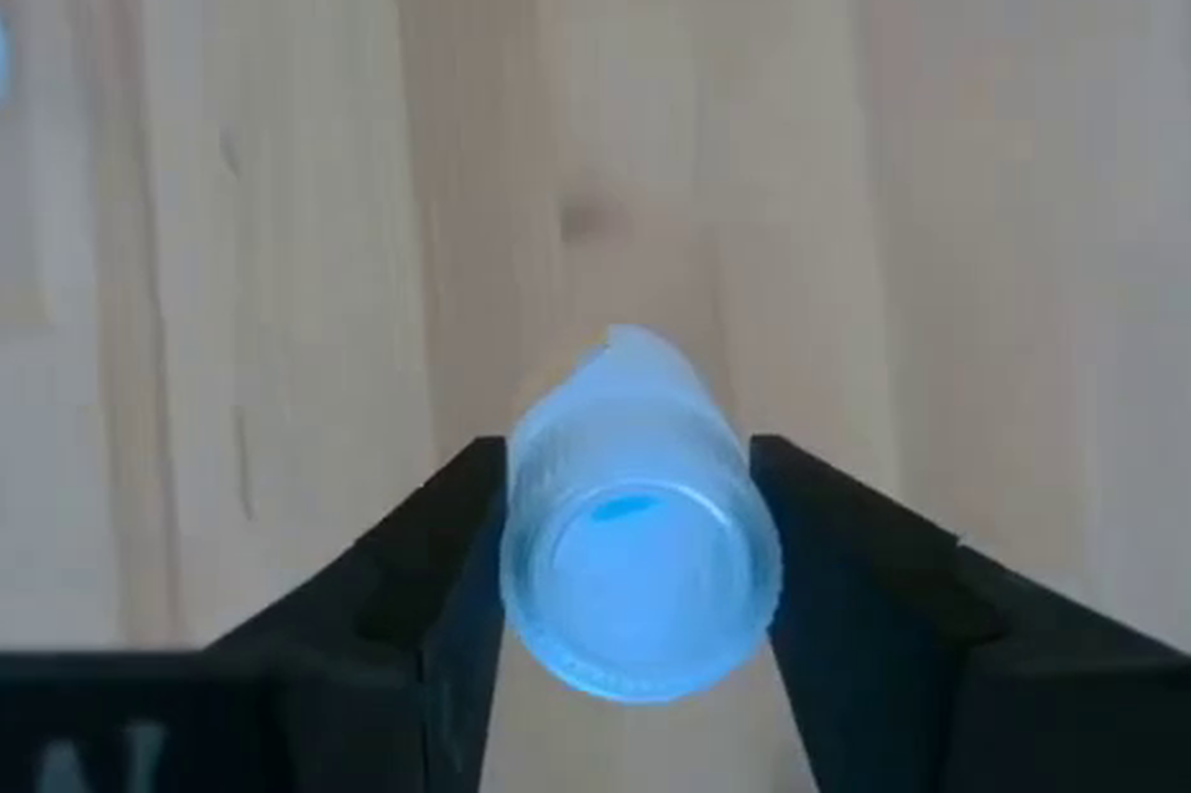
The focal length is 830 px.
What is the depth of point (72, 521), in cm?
29.1
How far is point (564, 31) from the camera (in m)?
0.27
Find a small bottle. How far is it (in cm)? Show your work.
Location: (638, 546)
Edge pixels: (540, 400), (719, 676)
Apparent size = √((719 - 540)² + (676 - 400)²) = 329 px
Actual size ≈ 3.8 cm
Depth = focal length × actual size / apparent size = 830 × 3.8 / 329 = 9.6 cm
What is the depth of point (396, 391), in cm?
27.3
